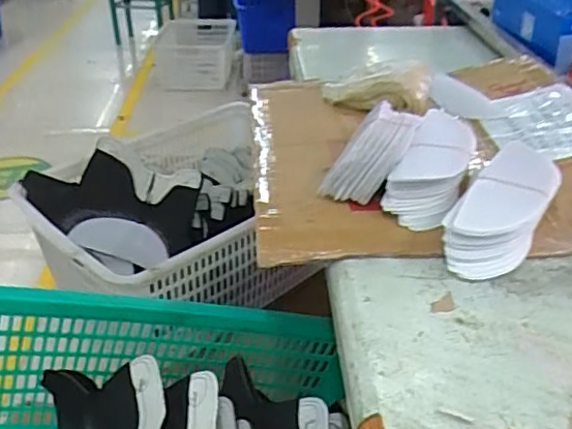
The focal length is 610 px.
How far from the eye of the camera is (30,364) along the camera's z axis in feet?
2.429

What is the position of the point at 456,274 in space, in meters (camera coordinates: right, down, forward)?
(0.161, 0.057, 0.581)

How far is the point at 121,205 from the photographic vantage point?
3.771ft

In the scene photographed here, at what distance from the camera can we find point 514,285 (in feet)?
1.896

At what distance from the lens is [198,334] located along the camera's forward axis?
0.773 m

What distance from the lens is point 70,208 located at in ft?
3.727

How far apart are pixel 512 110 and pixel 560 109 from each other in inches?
2.47

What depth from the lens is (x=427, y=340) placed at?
0.511 metres

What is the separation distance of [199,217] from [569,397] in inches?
28.88

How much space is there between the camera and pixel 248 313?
30.22 inches

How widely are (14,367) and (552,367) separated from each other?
0.603 m

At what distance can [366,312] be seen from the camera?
1.773 feet

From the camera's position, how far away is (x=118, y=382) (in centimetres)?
68.5

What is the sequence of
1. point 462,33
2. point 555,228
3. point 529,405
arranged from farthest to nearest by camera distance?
point 462,33
point 555,228
point 529,405

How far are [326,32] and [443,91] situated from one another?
50.9 centimetres

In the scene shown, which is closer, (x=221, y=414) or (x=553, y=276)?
(x=553, y=276)

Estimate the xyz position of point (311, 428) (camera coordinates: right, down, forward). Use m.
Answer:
(0.027, 0.223, 0.628)

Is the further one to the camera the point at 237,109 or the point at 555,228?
the point at 237,109

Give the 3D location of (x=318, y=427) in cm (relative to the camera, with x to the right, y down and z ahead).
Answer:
(3.3, 22.1, 62.7)

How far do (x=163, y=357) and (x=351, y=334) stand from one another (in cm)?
35.7

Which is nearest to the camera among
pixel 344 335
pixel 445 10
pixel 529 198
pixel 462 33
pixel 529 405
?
pixel 529 405

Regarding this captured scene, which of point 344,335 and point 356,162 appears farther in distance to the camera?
point 356,162
